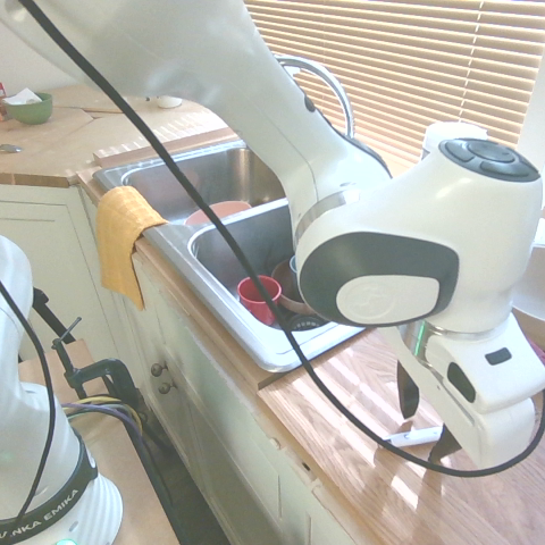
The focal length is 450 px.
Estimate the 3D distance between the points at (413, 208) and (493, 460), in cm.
21.7
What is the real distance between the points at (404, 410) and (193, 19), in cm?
45.7
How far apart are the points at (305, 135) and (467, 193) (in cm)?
14.1
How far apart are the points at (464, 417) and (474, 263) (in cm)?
15.2
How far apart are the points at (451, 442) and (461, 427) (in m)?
0.047
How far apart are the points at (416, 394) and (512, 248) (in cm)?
26.5
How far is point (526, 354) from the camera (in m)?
0.351
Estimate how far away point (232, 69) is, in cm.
29.6
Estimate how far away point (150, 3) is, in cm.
19.7
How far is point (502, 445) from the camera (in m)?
0.349
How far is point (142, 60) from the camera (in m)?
0.217
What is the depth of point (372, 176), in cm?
35.1
